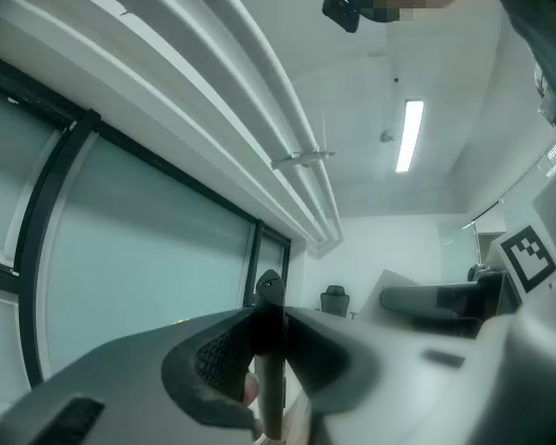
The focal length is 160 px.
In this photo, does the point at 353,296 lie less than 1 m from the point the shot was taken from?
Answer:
Nope.
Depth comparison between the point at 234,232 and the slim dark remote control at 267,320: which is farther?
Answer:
The point at 234,232.
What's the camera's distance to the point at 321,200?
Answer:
~2.46 m.
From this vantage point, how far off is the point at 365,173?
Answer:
~2.85 m.
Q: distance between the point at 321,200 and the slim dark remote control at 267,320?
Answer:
~2.50 m.
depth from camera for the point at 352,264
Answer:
~2.86 m.
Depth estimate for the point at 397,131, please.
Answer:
~1.80 m.
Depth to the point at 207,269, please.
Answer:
~1.22 m.
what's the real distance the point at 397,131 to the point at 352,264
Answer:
~2.35 m.
